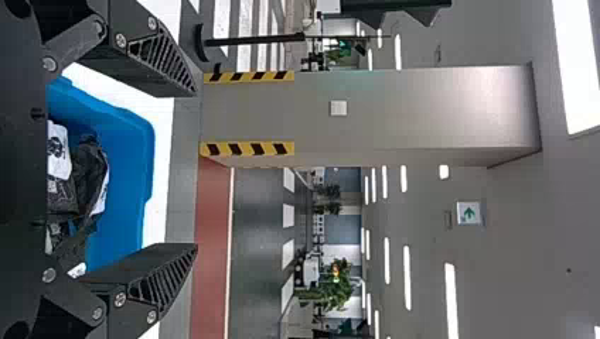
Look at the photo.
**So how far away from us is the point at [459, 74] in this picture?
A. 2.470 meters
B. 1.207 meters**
A

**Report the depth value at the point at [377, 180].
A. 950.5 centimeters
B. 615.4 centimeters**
A

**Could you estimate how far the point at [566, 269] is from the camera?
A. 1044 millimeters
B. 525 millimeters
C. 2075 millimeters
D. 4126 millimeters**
C

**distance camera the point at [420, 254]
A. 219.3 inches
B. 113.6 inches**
A

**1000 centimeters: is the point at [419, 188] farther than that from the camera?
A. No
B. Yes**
A

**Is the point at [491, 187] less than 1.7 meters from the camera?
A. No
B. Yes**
A

